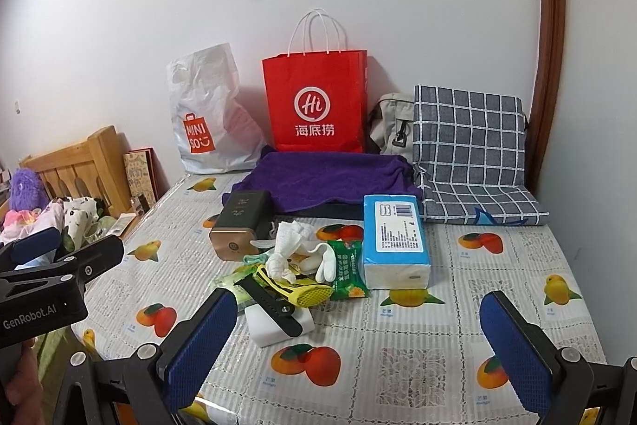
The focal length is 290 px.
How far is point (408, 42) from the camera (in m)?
0.627
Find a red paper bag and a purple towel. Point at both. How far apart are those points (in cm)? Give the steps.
Red paper bag: at (315, 93), depth ≈ 60.9 cm
Purple towel: at (300, 181), depth ≈ 62.8 cm
Offset in the image plane ≈ 20.3 cm
Depth offset = 62.8 - 60.9 = 1.9 cm
Total distance = √(offset in the image plane² + depth offset²) = √(20.3² + 1.9²) = 20.4 cm
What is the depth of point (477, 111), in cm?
57.2
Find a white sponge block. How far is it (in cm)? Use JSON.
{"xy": [264, 330], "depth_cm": 30.8}
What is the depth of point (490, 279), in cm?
40.0
